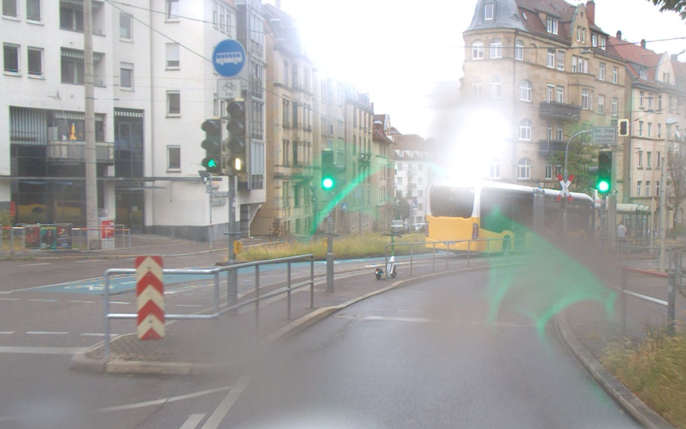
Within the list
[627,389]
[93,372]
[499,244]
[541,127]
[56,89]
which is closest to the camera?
[627,389]

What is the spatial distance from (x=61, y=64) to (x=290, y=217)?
27771 millimetres

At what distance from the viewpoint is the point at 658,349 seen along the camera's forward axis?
292 inches

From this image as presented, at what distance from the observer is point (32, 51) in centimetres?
4242

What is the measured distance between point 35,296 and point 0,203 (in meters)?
28.3

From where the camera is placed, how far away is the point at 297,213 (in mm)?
70113

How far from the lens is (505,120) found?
66505 millimetres

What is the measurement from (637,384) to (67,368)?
5468 millimetres

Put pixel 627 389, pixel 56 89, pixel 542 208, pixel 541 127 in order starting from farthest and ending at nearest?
pixel 541 127
pixel 56 89
pixel 542 208
pixel 627 389

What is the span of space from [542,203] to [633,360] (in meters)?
32.2

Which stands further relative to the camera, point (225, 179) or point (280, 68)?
point (280, 68)

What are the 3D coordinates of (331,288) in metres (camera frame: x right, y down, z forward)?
(-0.25, 1.56, 17.12)

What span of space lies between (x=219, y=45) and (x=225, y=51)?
153mm

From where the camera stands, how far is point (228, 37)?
40.9 ft

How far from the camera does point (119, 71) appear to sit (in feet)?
154

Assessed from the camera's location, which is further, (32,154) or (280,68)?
(280,68)

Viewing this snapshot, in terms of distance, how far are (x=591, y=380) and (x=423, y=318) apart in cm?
532

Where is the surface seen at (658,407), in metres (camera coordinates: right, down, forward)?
(2.57, 1.50, 6.11)

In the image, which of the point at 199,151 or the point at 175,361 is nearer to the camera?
the point at 175,361

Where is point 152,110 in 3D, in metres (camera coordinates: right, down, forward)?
(-11.71, -6.10, 48.76)

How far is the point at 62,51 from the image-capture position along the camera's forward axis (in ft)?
143

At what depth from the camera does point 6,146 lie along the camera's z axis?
4216 cm

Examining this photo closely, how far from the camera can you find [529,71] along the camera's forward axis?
68628mm
